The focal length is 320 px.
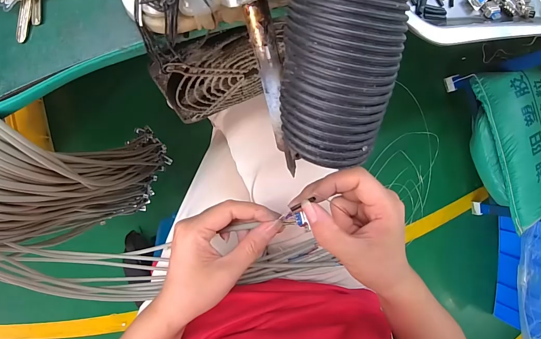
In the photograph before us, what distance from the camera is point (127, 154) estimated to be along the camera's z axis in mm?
516

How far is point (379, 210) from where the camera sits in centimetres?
22.2

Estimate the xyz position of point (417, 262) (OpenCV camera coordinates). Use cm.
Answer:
(57.3, 35.1, 110.2)

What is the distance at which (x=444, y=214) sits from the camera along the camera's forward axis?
3.395ft

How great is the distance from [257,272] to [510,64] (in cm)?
121.7

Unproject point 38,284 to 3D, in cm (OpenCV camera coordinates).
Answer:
(-24.9, 13.4, 27.0)

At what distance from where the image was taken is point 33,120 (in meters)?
0.70

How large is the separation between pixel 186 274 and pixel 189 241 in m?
0.03

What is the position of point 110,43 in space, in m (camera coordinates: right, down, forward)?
(-0.088, -0.071, 0.154)

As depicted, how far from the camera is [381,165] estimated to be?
99.3 centimetres

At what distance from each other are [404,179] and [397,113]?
0.709ft

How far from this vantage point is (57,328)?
74.8 centimetres

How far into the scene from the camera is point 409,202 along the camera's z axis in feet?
3.30

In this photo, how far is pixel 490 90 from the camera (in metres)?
0.77

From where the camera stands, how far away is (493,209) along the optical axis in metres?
0.98
